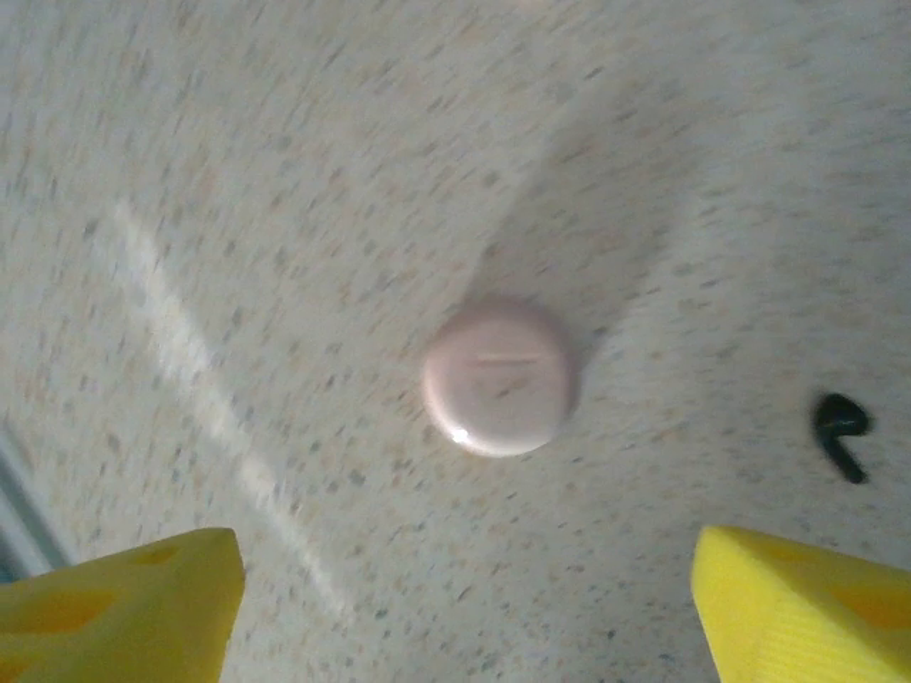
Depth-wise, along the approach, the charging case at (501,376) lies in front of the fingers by 9.3 cm.
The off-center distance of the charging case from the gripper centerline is 1.3 cm right.
